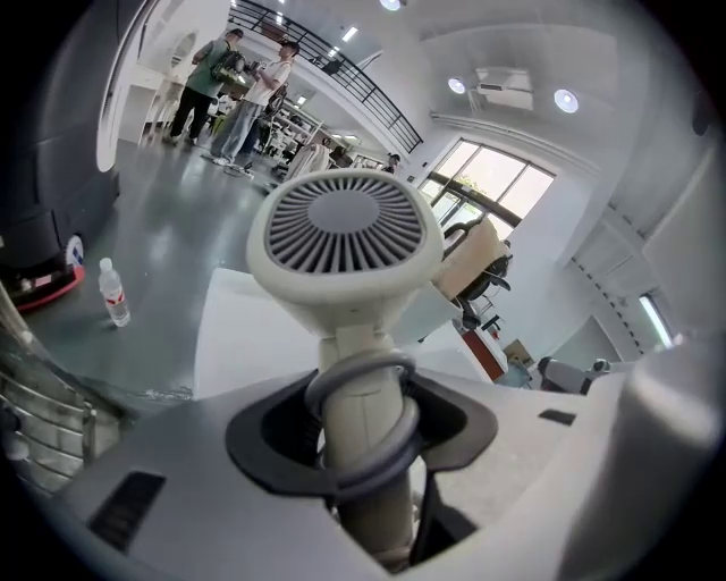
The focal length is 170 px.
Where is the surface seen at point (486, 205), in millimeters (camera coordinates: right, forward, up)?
(3385, 3763, 2207)

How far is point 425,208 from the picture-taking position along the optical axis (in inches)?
2.72

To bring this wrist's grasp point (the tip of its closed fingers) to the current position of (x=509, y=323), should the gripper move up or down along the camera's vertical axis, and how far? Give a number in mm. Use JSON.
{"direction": "down", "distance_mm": 669}

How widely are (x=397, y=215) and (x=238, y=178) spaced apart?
7.590 feet

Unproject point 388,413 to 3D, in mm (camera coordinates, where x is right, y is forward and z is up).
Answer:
(12, 65, -56)

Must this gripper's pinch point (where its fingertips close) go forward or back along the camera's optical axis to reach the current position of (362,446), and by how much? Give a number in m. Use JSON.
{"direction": "back", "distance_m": 0.052}

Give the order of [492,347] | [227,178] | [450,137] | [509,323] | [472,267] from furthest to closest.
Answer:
1. [450,137]
2. [509,323]
3. [227,178]
4. [492,347]
5. [472,267]

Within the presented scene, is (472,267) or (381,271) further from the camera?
(472,267)

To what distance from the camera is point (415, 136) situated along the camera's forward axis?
476.6cm

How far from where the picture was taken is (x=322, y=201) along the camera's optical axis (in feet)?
0.23

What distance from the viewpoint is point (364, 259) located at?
0.06m

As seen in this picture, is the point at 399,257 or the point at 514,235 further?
the point at 514,235

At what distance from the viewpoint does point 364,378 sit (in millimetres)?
68

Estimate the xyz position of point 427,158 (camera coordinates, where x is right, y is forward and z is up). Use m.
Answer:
(2.206, 4.699, 4.316)

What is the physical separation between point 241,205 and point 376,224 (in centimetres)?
163.3

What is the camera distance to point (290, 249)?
63mm

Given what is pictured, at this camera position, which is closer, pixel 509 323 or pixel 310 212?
pixel 310 212

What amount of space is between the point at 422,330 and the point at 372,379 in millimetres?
156

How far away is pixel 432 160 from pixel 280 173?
4714 millimetres

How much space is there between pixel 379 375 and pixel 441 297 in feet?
0.40

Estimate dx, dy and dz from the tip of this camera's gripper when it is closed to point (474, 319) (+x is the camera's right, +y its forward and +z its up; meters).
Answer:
(0.165, 0.120, 0.004)

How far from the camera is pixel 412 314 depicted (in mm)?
190

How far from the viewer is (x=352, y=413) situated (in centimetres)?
6.4

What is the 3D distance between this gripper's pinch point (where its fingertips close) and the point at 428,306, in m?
0.10

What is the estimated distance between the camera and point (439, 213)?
4.68m

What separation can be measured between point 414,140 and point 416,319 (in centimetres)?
734.2

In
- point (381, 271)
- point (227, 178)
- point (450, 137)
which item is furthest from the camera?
point (450, 137)
